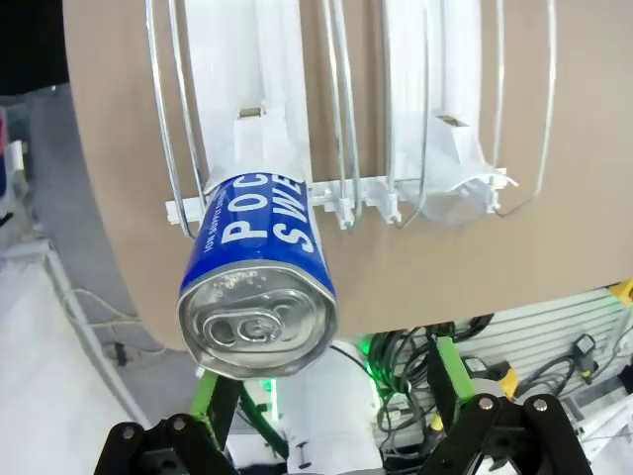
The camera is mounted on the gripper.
width of the blue Pocari Sweat can, in inches? A rough figure will do. Just the number. -> 2
At what distance from the camera does the blue Pocari Sweat can appear, in inches? A rough figure will do. Just the number. -> 4
